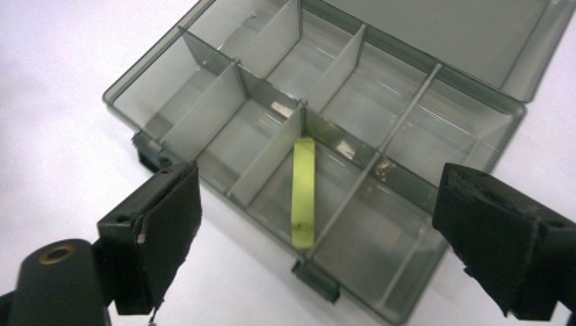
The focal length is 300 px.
1. Let me know the depth of the box near column 204, row 116.
~6.8 inches
2. Which one's nearer, the surface at column 557, row 98 or the surface at column 165, row 285?
the surface at column 165, row 285
3. By what amount is the surface at column 94, row 106 deeper than the surface at column 531, row 284?
~5.9 inches
4. Can you tell if the surface at column 209, row 245 is more than 3 inches away from the camera?
yes
5. Report the depth value at the surface at column 500, row 207.
~2.7 inches
6. How far away from the viewer does the surface at column 324, row 60 sit?
~8.3 inches
